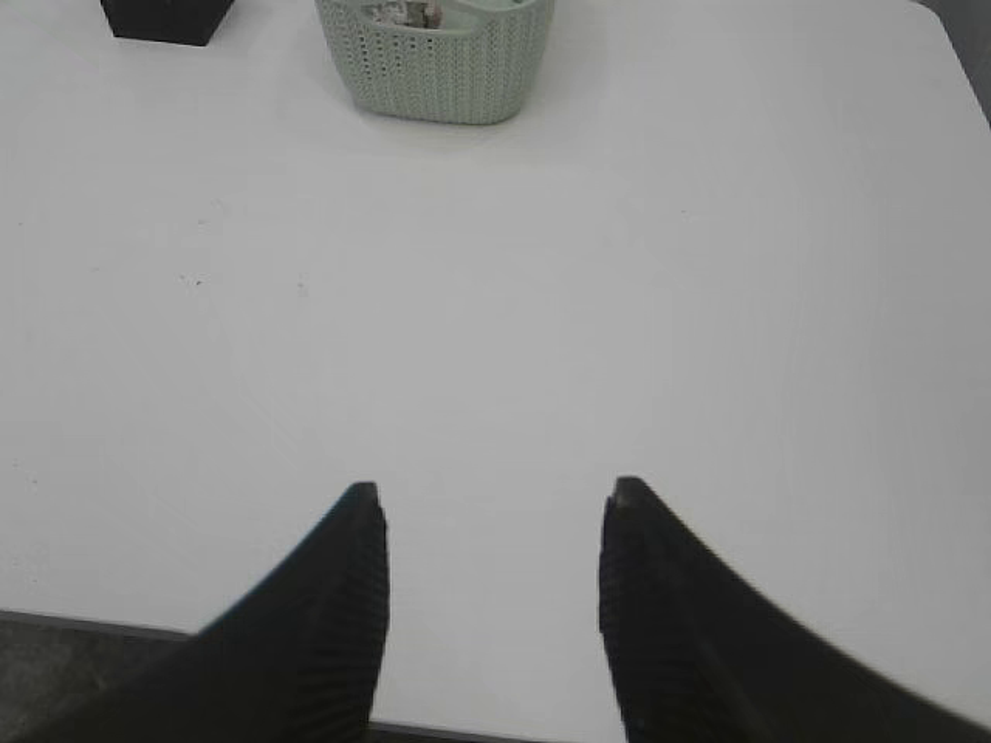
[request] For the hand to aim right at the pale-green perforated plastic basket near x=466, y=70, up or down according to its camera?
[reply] Looks like up.
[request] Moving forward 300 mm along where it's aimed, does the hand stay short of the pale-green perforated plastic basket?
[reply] yes
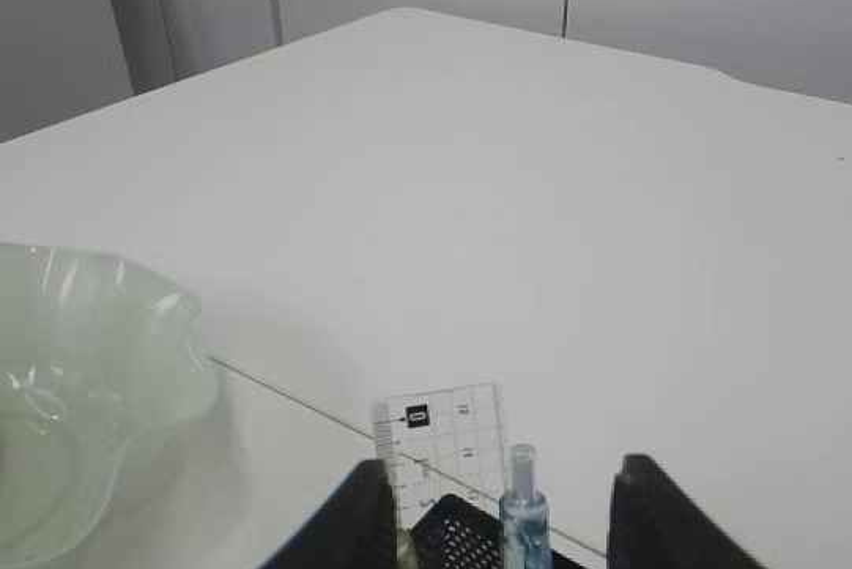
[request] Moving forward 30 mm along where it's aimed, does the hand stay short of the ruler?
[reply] yes
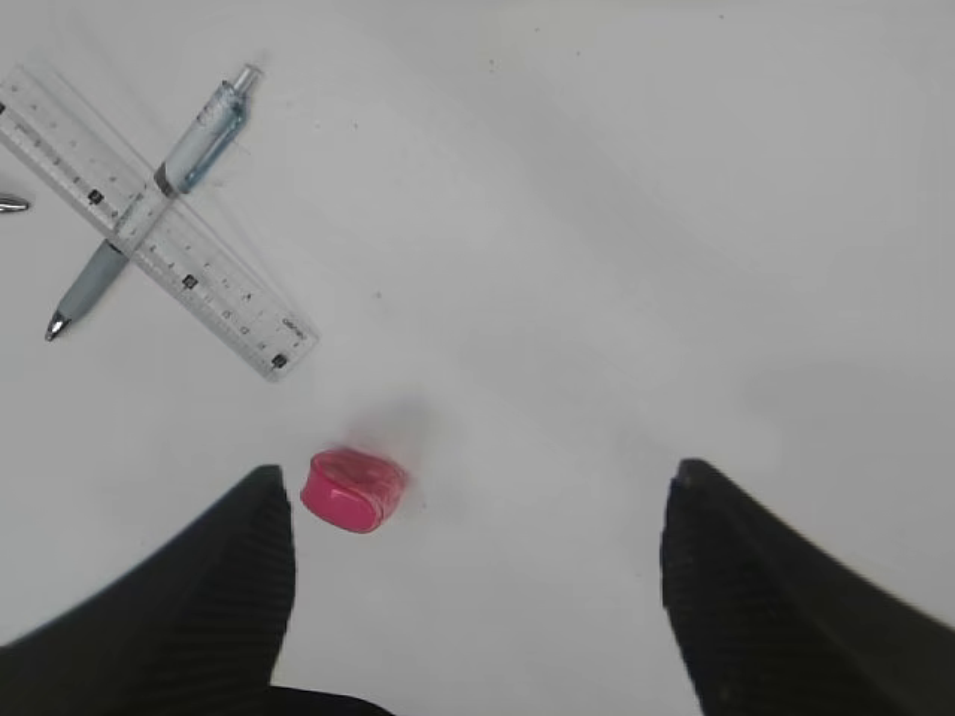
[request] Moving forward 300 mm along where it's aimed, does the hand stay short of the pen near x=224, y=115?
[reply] no
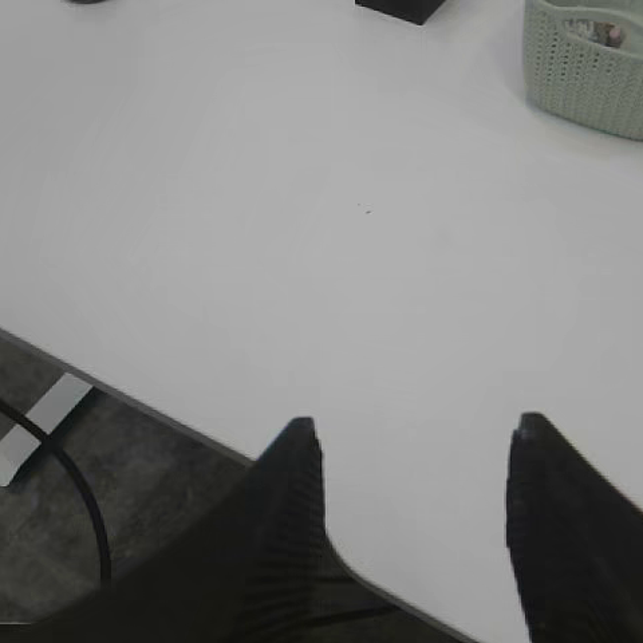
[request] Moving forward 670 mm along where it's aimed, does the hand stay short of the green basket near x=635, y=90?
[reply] no
